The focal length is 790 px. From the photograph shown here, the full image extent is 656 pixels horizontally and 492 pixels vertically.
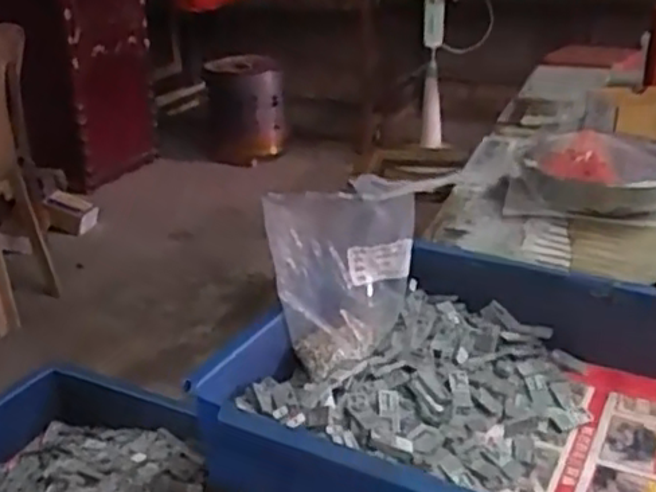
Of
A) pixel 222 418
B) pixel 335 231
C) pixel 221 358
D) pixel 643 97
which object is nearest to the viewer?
pixel 222 418

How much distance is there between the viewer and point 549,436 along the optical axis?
1.829 feet

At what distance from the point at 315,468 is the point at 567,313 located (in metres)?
0.285

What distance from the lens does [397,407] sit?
0.542 m

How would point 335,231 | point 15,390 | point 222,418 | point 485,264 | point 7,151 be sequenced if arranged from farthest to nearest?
point 7,151, point 15,390, point 485,264, point 335,231, point 222,418

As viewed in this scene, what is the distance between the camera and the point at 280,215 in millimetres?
574

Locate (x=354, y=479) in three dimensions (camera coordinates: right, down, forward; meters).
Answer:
(0.014, 0.125, 0.425)

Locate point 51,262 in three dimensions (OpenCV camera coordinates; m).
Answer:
(-0.894, 0.054, 2.524)

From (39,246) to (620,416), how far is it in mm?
2245

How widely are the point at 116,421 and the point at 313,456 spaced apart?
438mm

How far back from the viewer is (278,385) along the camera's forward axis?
21.26 inches

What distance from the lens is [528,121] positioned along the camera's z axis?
4.647ft

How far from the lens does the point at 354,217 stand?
576mm

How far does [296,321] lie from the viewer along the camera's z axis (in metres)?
0.583

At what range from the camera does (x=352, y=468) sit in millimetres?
427

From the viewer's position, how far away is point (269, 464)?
45.1 centimetres

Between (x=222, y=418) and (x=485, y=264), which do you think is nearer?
(x=222, y=418)

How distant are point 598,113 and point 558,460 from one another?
2.710 ft

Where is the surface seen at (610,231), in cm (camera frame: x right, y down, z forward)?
(32.5, -1.6, 92.3)

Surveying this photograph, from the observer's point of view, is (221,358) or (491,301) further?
(491,301)

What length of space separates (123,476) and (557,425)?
1.243 feet

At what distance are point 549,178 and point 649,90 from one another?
1.364ft

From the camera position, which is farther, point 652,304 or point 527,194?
point 527,194
